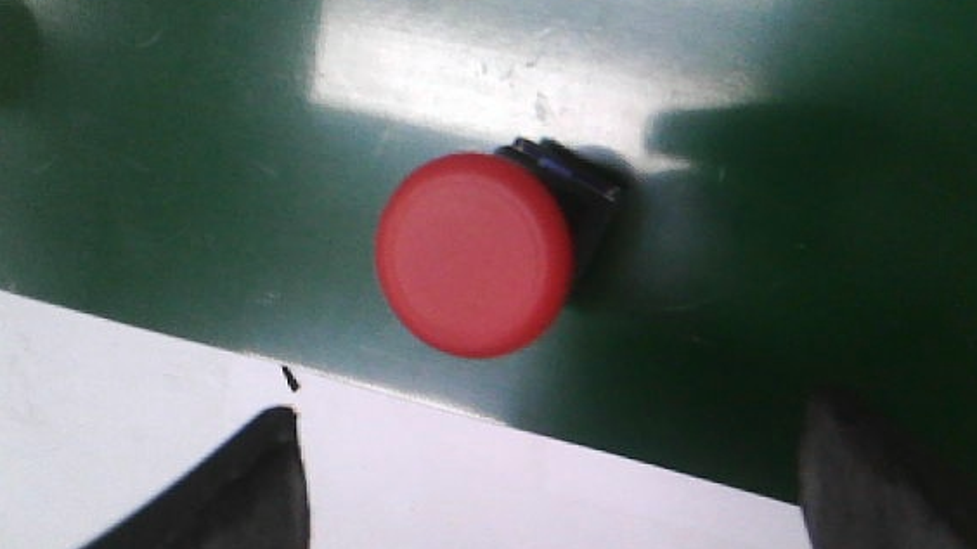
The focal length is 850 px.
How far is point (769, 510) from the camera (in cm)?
29.5
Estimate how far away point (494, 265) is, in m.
0.162
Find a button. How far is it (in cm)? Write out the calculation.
Pixel: (472, 250)
Opposite edges: (474, 155), (474, 357)
Size in the image = 357 − 155 = 202 px
Real size ≈ 3.9 cm
Distance = focal length × real size ÷ size in the image = 850 × 3.9 ÷ 202 = 16.4 cm
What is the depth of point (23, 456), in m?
0.356
